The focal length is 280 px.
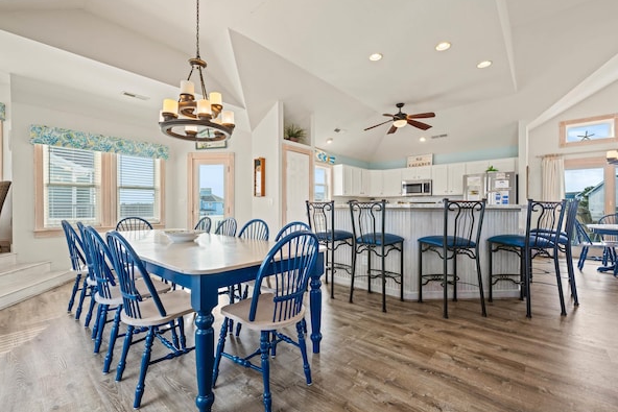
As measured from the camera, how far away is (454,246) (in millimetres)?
2928

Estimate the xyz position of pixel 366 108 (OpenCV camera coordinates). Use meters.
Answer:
(1.20, -2.03, 5.95)

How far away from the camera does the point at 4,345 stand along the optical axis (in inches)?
86.1

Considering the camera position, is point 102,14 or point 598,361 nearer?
point 598,361

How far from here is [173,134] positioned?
2576 millimetres

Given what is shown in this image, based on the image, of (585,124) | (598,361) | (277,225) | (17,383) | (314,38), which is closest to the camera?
(17,383)

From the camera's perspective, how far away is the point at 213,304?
143 centimetres

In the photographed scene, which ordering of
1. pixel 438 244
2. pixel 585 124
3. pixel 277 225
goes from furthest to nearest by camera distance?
pixel 585 124, pixel 277 225, pixel 438 244

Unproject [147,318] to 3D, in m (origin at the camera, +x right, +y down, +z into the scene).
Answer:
(-0.95, 0.67, 1.63)

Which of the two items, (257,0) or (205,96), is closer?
(205,96)

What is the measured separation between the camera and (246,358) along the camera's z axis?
175cm

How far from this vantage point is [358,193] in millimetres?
7685

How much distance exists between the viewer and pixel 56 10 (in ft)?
10.00

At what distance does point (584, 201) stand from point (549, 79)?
280 centimetres

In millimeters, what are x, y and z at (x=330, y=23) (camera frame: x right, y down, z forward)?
(258, -2250, 3494)

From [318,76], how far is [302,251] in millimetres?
3836

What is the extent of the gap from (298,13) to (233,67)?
125 centimetres

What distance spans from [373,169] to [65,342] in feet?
25.4

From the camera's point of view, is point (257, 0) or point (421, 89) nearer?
point (257, 0)

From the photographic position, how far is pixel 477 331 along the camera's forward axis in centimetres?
253

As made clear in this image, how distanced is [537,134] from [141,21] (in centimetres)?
778

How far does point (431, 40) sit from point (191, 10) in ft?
10.1

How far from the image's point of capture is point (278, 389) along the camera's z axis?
1718 mm
